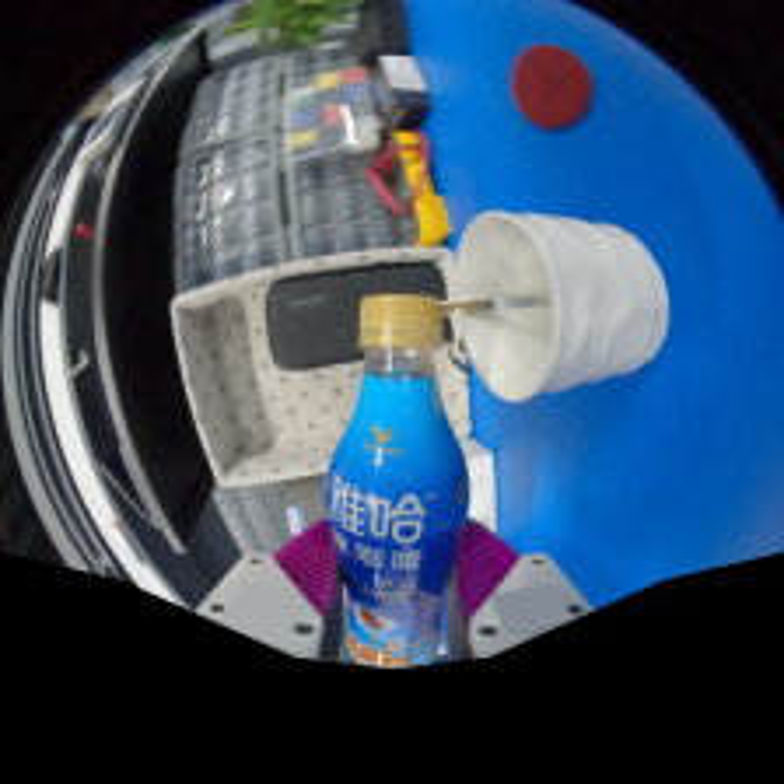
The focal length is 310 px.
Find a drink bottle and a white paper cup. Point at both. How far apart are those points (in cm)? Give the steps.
Drink bottle: pixel (393, 491), depth ≈ 8.4 cm
White paper cup: pixel (561, 302), depth ≈ 8.5 cm
Offset across the image ≈ 7.9 cm
Depth offset = 8.5 − 8.4 = 0.1 cm
Distance = √(offset across the image² + depth offset²) = √(7.9² + 0.1²) = 7.9 cm
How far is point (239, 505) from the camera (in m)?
0.629
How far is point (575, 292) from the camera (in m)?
0.085
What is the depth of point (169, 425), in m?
0.389
